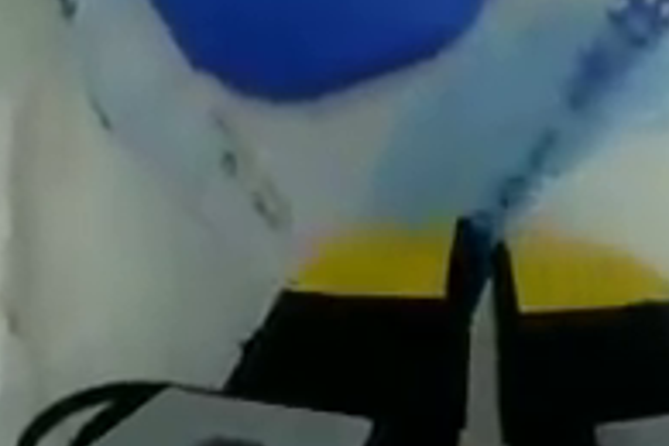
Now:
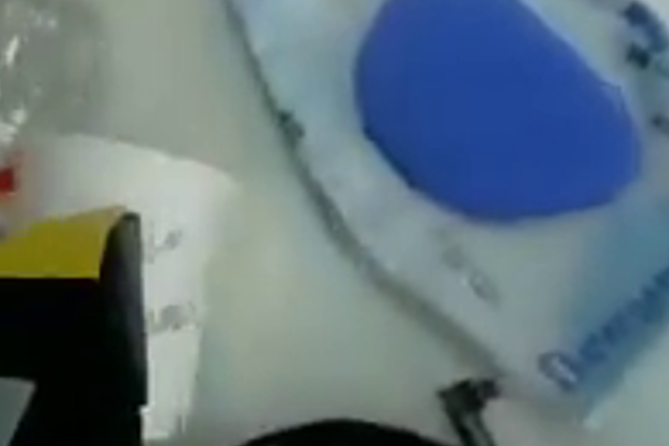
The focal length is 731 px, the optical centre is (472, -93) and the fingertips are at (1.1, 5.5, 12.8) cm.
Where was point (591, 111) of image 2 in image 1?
out of view
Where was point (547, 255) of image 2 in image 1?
[355, 144]
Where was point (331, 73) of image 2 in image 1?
out of view
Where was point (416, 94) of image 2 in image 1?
out of view
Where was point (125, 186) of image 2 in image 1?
out of view
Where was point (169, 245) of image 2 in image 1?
out of view
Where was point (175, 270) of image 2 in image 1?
out of view
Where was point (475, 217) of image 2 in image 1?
[270, 98]
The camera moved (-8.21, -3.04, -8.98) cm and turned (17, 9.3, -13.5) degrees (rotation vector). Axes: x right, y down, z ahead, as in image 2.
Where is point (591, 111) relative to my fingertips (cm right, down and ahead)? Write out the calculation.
In image 1: out of view, so can't triangulate
Depth ≈ 23.4 cm
Right of the camera ≈ 4.0 cm
Down from the camera ≈ 6.8 cm
From the fingertips = (right, down, depth) - fingertips = (4.0, 6.8, 23.4) - (1.1, 5.5, 12.8) = (2.9, 1.3, 10.6) cm
Is that point where the fingertips would close? no
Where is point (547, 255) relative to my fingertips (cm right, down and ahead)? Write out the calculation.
In image 1: (355, 144)
Lens distortion: noticeable, but triangulation still works here
Corrected for the turn = (355, 144) rotated by (-17, -9.3, 13.5) degrees = (106, 377)
Disparity in x = 106 - 547 = -441 px
Pixels from centre = 106 - 472 = -366 px
Depth = (focal length · move right - pixels from centre · move ahead) / disparity = (731 · (-8.21) - (-366) · (-8.98)) / (-441) = (-6001.51 - 3286.68) / (-441) = -9288.19 / (-441) = 21.1 cm
Right of the camera ≈ 2.4 cm
Down from the camera ≈ 11.0 cm
From the fingertips = (right, down, depth) - fingertips = (2.4, 11.0, 21.1) - (1.1, 5.5, 12.8) = (1.3, 5.5, 8.3) cm
Is that point where the fingertips would close? no
